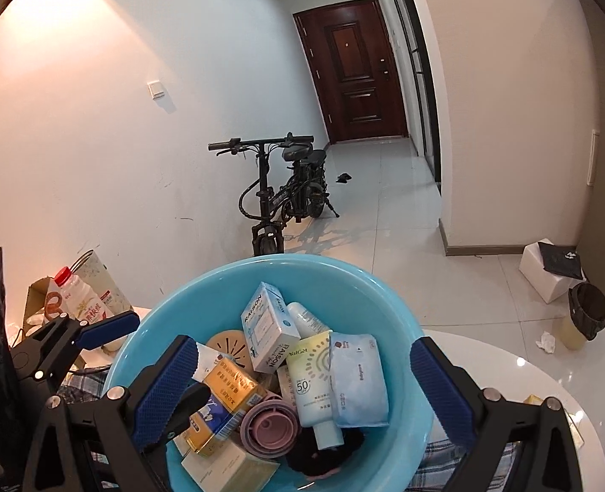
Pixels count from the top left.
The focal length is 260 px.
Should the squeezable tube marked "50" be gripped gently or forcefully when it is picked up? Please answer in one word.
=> Gently
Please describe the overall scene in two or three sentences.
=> A round blue basin holding small boxes, a tube, a soft light-blue packet and other items stands in the foreground, with dark gripper jaws on either side. Behind it, a black two-wheeled bike is parked beside a white wall on a pale tiled floor. A dark reddish-brown door closes off the far end of the hallway.
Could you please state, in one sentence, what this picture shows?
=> The picture shows an indoor view of a blue basin filled with assorted small items between gripper jaws, with a black bike and a brown door in the hallway behind it.
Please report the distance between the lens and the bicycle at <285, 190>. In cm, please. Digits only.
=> 148
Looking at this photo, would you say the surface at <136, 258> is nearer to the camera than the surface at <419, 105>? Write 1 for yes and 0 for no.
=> 1
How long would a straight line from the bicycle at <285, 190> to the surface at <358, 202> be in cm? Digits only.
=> 87
